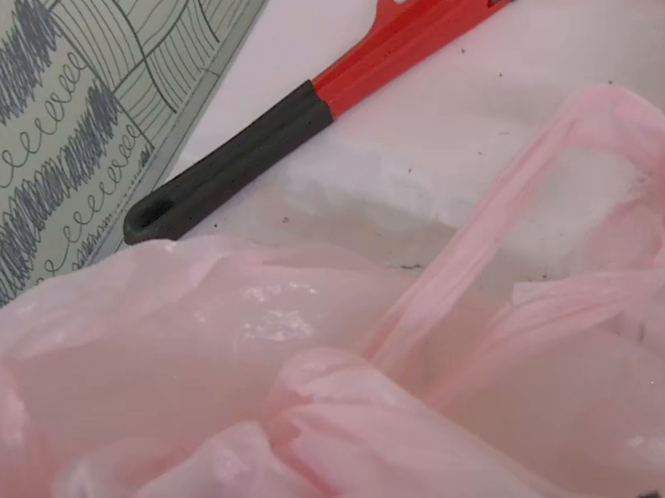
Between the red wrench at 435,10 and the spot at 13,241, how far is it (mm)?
roughly 232 millimeters

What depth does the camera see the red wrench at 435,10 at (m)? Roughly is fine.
roughly 0.26 meters

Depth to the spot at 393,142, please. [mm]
roughly 259 millimeters

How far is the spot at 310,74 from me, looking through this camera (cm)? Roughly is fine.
roughly 29 centimeters

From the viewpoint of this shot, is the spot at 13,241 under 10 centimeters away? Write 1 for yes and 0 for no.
0

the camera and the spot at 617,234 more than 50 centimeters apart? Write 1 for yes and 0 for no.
0

